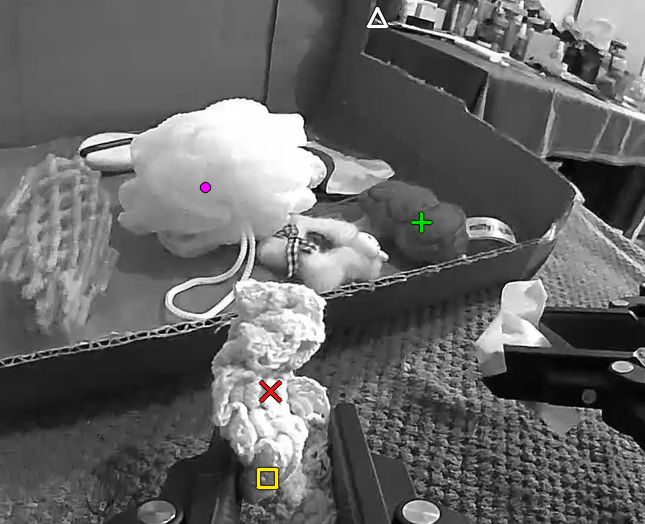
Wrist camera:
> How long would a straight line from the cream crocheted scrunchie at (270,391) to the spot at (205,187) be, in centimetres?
approx. 12.8 cm
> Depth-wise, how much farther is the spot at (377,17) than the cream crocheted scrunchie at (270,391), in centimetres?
approx. 116.3 cm
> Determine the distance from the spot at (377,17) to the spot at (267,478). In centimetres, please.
approx. 140.1 cm
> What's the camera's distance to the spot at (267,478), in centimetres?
approx. 8.6 cm
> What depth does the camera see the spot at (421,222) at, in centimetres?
approx. 26.6 cm
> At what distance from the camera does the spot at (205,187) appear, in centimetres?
approx. 20.2 cm
